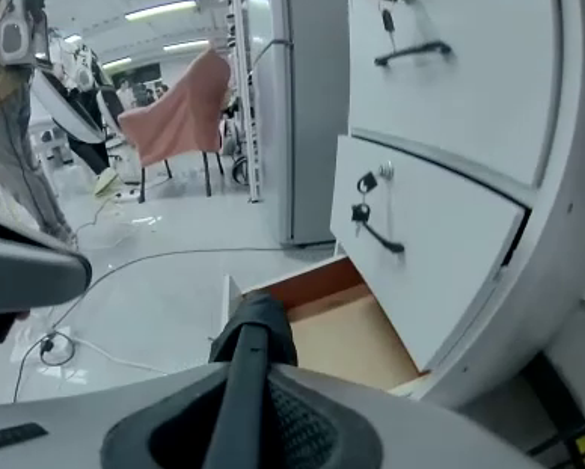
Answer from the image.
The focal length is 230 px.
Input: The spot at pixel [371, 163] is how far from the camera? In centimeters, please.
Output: I'd say 29.7 cm.
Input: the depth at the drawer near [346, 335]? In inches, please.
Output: Approximately 17.5 in.
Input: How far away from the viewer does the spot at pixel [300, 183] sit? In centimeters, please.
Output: Approximately 75.7 cm.
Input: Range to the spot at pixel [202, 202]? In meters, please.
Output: Roughly 1.346 m.
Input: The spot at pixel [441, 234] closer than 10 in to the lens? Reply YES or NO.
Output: YES.
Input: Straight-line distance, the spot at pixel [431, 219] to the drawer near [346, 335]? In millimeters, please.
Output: Roughly 325 mm in a straight line.
